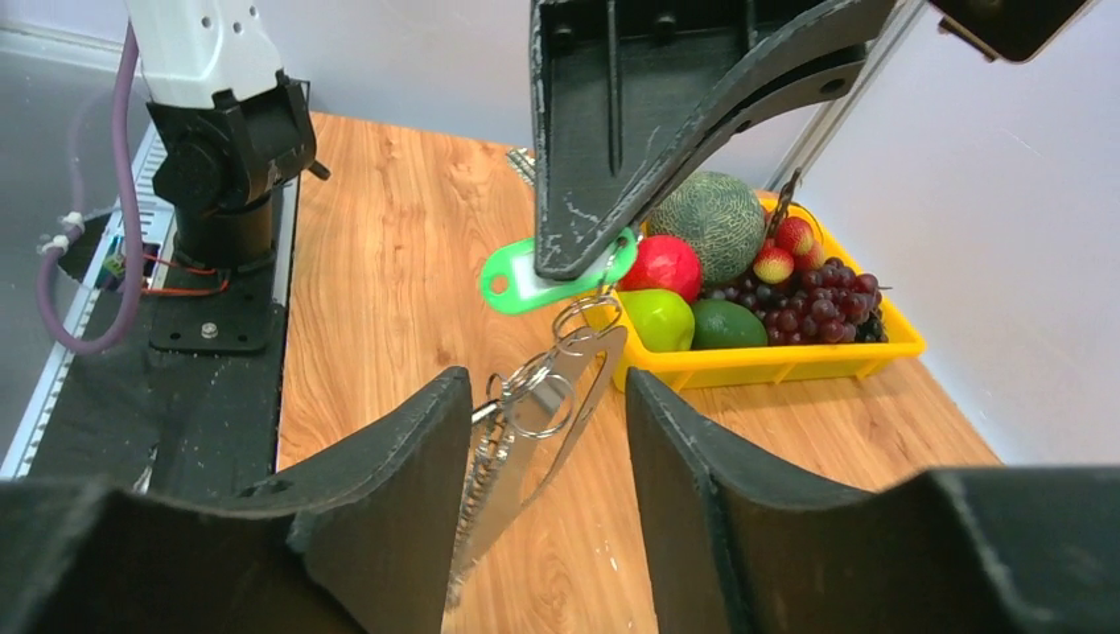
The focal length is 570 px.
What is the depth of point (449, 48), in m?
0.66
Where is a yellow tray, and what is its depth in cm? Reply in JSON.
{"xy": [793, 361], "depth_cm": 50.7}
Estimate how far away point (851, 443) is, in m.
0.54
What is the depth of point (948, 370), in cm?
68.4
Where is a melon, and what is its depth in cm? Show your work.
Position in the image: (715, 222)
Endpoints: (692, 247), (747, 184)
Apparent size = sqrt((747 - 692)^2 + (247 - 184)^2) = 84 px
Real size: about 8.4 cm
Depth = focal length * real size / apparent size = 570 * 8.4 / 84 = 57.0 cm
